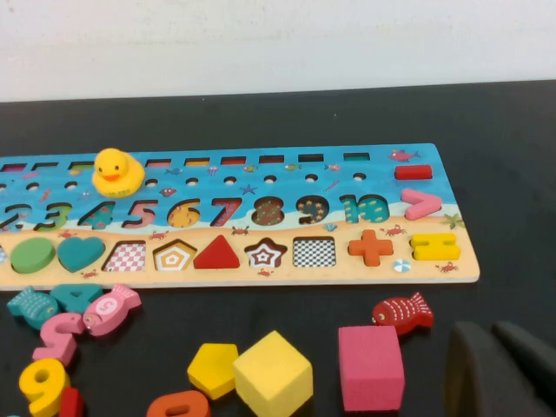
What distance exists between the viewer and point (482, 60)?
65.1 cm

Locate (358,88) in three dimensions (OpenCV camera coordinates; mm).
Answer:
(110, -161, 666)

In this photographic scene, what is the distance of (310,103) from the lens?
0.64 meters

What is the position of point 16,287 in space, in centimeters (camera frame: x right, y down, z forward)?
(-21.1, 6.1, 43.9)

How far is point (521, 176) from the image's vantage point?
52.8 centimetres

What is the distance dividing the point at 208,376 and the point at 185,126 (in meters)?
0.34

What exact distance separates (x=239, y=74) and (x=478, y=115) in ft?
0.94

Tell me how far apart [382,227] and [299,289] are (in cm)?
10.5

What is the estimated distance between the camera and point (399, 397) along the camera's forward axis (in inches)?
13.55

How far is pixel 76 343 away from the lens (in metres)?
0.40

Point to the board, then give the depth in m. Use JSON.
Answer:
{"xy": [261, 156], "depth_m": 0.565}

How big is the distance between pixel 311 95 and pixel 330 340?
35.6cm

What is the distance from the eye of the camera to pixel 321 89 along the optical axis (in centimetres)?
66.9

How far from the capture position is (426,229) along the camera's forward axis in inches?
18.71

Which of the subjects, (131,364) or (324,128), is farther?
(324,128)

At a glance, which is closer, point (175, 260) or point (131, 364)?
point (131, 364)

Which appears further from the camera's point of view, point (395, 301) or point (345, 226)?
point (345, 226)

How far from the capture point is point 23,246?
0.46m
